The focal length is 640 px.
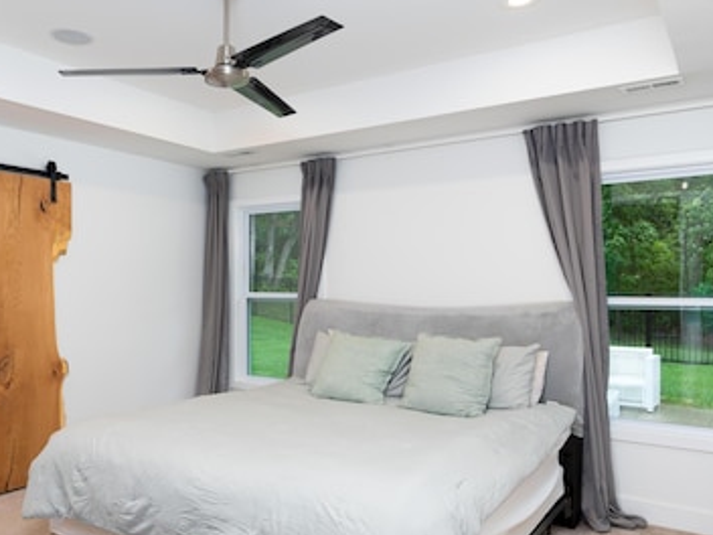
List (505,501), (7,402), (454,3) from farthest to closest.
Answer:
(7,402) → (454,3) → (505,501)

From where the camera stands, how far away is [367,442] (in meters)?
2.67

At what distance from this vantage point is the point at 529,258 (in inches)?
165

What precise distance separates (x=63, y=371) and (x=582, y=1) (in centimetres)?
384

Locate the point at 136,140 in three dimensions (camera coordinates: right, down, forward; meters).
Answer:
(-1.58, -0.90, 4.48)

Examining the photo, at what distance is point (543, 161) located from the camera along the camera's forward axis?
4081 mm

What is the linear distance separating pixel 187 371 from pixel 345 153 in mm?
2317

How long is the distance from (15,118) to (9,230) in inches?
27.8

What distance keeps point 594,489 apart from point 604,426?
0.36m

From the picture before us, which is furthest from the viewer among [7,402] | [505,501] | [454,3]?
[7,402]

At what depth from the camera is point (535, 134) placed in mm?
4130

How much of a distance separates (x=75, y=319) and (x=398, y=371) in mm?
2389

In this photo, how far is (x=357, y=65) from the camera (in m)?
4.01

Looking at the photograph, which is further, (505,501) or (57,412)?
(57,412)

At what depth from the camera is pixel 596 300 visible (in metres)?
3.86

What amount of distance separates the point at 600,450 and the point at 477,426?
1147 millimetres

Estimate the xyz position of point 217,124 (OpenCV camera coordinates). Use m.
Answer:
(-1.08, -1.09, 4.90)

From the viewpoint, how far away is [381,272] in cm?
475

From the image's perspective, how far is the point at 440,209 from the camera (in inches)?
179

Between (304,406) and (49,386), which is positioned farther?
(49,386)

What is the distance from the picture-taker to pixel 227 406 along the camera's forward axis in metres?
3.36

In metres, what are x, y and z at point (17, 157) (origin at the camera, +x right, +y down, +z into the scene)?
(-2.27, -0.74, 4.10)
